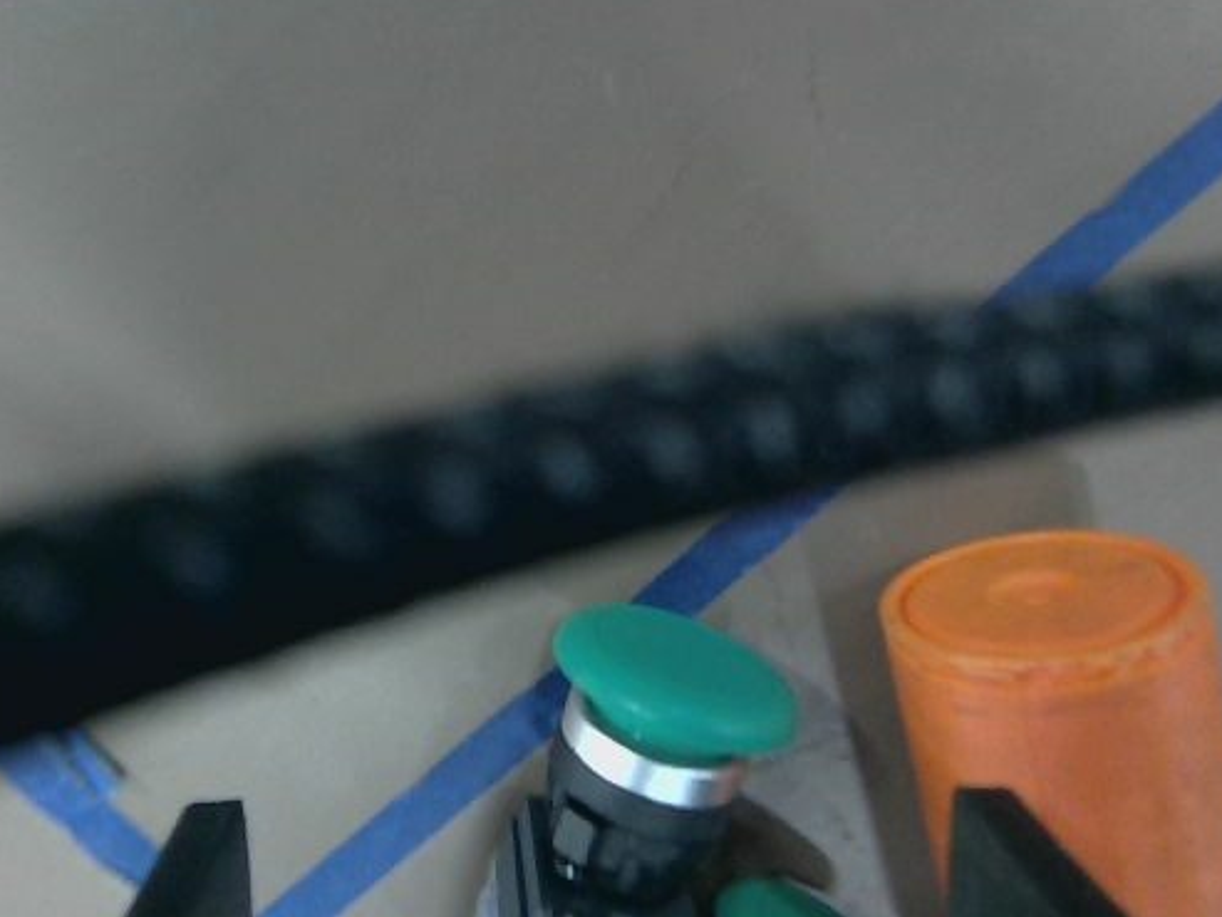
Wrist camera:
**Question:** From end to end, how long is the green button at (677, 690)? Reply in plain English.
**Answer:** That's around 3.7 cm.

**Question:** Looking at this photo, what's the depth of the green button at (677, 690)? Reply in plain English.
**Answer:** Estimated at 17.0 cm.

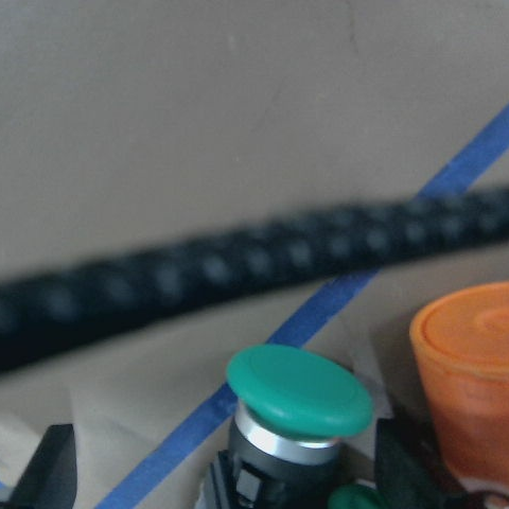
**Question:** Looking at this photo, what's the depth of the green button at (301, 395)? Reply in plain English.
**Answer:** Estimated at 12.3 cm.

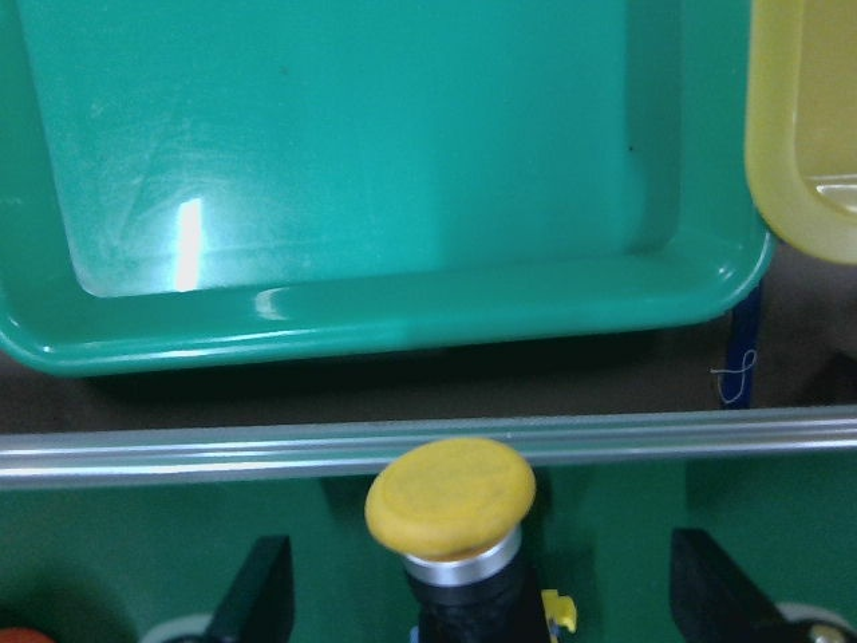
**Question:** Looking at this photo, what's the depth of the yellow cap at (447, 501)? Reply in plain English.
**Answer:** Estimated at 13.6 cm.

